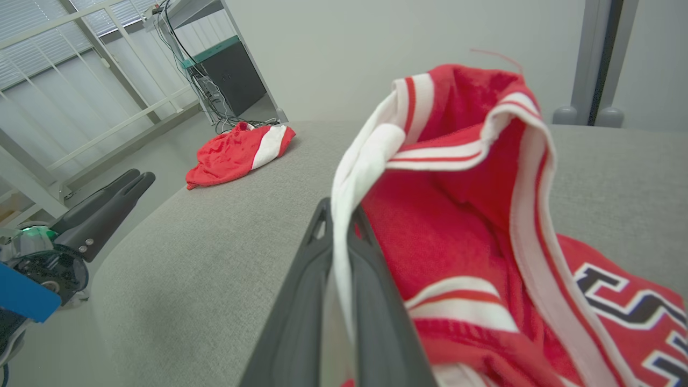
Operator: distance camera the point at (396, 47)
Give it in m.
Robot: 0.640 m
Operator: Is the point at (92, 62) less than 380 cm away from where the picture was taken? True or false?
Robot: True
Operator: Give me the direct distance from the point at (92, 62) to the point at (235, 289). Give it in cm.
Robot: 330.1 cm
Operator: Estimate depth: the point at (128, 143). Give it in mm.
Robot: 2656 mm
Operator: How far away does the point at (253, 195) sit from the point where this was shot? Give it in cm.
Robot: 38.6 cm
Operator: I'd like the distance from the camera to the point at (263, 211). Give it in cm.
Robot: 34.6 cm
